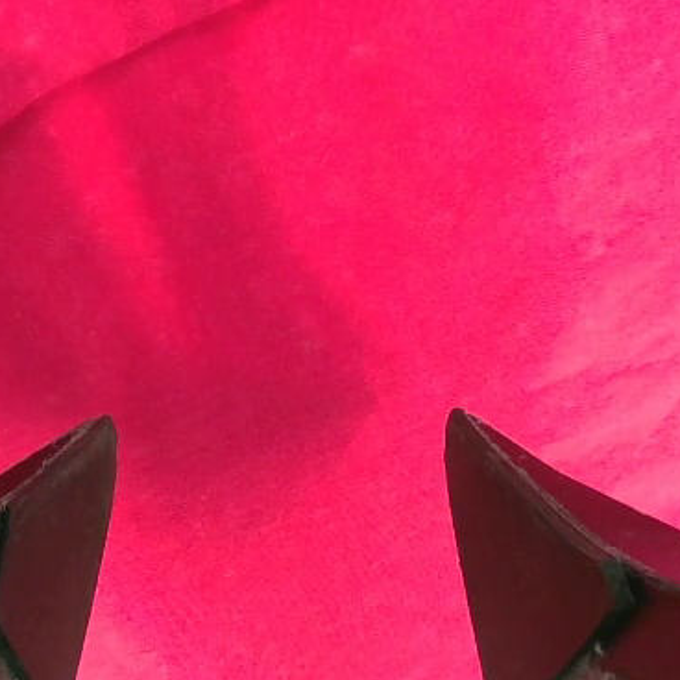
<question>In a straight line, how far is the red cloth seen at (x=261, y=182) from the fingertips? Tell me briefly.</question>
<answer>About 51 millimeters.</answer>
